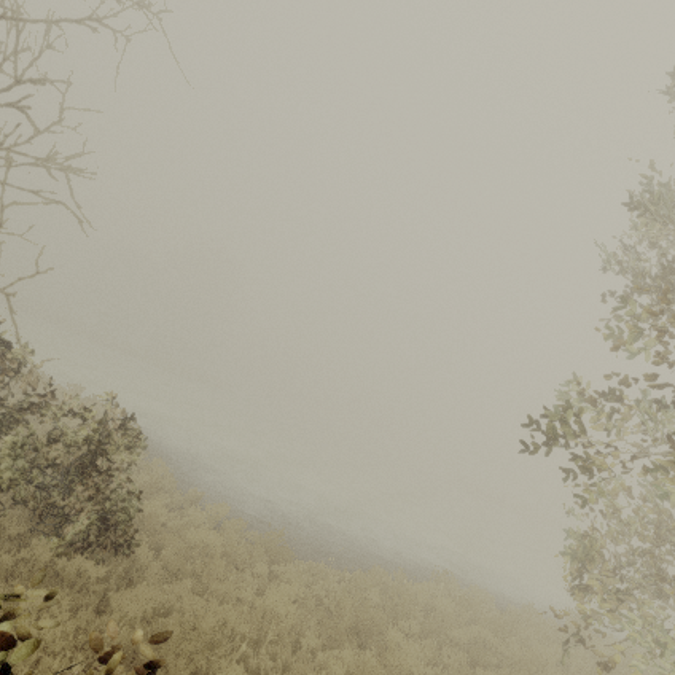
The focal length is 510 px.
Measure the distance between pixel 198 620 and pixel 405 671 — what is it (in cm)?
330

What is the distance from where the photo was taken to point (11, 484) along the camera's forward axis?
749cm

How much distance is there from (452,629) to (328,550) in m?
4.82

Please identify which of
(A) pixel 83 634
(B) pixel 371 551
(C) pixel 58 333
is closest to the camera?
(A) pixel 83 634

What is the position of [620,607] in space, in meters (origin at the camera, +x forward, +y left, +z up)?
(7.67, -4.36, -4.14)

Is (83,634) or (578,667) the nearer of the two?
(83,634)

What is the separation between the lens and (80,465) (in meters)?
8.02

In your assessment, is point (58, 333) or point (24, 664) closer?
point (24, 664)

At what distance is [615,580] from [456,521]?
85.9ft

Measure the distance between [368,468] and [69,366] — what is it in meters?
23.5

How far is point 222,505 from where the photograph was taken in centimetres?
1219

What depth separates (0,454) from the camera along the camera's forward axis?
24.9 feet

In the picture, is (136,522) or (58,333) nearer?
(136,522)

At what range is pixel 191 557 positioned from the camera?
31.8ft

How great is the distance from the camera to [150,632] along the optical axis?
6.36 metres

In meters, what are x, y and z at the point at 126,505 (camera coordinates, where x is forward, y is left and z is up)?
(7.90, 3.04, -2.44)

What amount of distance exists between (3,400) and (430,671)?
819 cm

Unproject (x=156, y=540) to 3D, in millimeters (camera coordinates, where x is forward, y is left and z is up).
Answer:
(9558, 3147, -3584)

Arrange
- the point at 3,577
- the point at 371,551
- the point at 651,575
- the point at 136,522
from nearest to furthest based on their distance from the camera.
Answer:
the point at 3,577 < the point at 651,575 < the point at 136,522 < the point at 371,551
